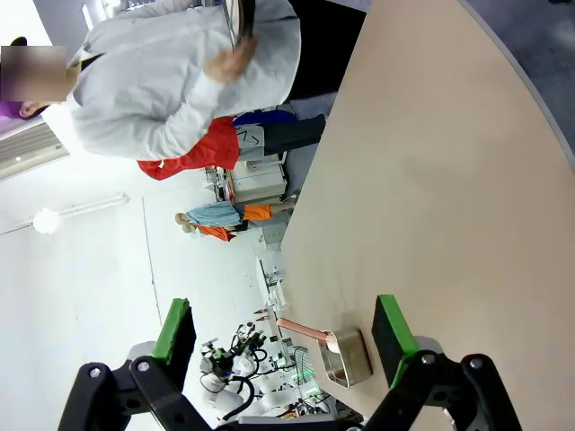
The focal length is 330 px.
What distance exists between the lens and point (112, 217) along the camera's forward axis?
460.9 centimetres

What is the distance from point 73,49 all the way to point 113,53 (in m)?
2.914

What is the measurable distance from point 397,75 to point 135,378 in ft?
1.196

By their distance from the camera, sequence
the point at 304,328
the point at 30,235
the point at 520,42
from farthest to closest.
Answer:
the point at 30,235
the point at 520,42
the point at 304,328

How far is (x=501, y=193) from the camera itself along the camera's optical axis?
0.228 meters

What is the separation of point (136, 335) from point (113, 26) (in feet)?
14.790

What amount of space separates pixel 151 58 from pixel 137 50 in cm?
4.3

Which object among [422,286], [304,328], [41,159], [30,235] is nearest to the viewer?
[422,286]

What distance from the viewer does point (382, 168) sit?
1.369ft

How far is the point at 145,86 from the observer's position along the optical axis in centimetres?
65.2

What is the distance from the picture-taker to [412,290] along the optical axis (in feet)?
1.312

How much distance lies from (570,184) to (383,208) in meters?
0.287

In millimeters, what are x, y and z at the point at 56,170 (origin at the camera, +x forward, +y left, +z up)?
(3590, 3144, 684)

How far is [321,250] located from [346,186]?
0.843 ft

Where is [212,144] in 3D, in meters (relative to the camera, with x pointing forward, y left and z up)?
(2.283, 0.554, 0.556)

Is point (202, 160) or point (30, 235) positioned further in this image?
point (30, 235)

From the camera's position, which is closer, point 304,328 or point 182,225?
point 304,328

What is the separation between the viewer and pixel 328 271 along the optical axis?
0.752 metres

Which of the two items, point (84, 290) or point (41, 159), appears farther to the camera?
point (84, 290)

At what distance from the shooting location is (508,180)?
0.218m

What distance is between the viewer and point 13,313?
3.610 meters

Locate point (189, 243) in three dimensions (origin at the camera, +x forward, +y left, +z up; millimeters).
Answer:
(4818, 1521, -351)

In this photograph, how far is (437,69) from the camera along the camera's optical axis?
264 mm
